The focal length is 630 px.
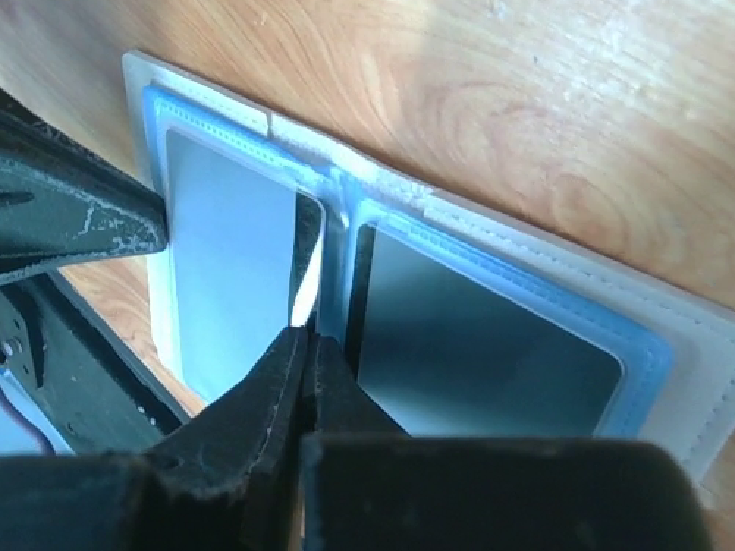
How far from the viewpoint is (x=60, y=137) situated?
15.6 centimetres

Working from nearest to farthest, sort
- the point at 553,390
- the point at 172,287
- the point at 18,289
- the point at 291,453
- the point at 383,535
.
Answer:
the point at 383,535 < the point at 291,453 < the point at 553,390 < the point at 172,287 < the point at 18,289

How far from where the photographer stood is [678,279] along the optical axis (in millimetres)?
97

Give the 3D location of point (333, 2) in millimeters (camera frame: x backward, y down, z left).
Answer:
(-116, -51, 6)

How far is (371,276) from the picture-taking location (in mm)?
131

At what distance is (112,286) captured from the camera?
0.240 metres

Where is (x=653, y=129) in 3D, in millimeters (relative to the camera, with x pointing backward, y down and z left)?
(-90, -20, -40)

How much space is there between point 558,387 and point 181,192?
0.107 m

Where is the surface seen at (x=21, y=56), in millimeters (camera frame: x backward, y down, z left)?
(-209, -76, 120)

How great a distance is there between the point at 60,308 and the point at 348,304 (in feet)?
0.714

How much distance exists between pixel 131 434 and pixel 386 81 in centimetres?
24.3

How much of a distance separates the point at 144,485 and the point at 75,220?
140 mm

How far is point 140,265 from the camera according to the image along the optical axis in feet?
0.706

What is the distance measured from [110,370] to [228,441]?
0.230m

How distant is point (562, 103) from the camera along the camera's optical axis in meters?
0.097

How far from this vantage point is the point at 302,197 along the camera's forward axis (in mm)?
136

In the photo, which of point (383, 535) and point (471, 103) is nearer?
point (383, 535)

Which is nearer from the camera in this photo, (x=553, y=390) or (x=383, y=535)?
(x=383, y=535)

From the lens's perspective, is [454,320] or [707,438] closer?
[707,438]

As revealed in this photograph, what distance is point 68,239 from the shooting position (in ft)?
0.536

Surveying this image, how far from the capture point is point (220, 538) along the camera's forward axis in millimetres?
50

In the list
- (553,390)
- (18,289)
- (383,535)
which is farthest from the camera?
(18,289)

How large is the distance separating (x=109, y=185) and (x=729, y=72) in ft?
0.452
